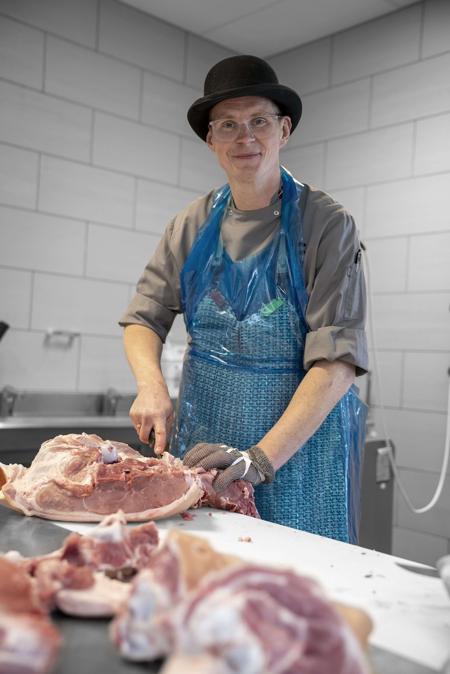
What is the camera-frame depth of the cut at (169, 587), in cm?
98.0
